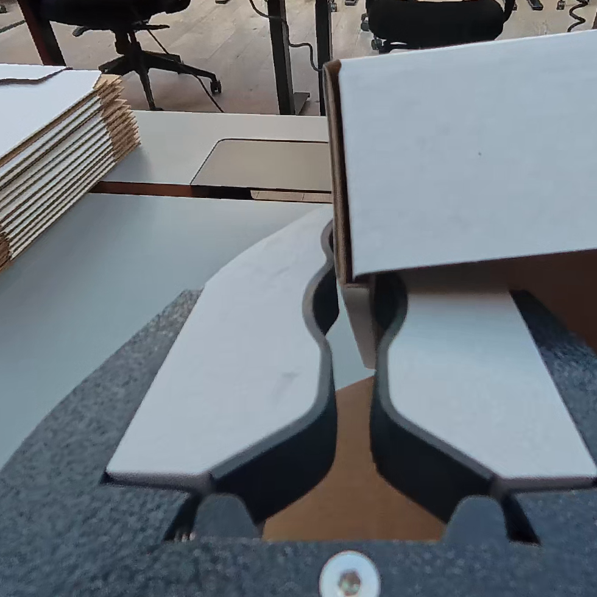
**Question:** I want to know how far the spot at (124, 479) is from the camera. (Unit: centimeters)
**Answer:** 6.8 cm

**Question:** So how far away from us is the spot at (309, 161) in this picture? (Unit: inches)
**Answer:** 18.6 in

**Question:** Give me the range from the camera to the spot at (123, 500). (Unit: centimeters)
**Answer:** 6.6 cm

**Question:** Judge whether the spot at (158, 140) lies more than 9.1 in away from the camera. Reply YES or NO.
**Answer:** YES

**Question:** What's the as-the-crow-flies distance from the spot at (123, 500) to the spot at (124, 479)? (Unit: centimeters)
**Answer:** 0.3 cm

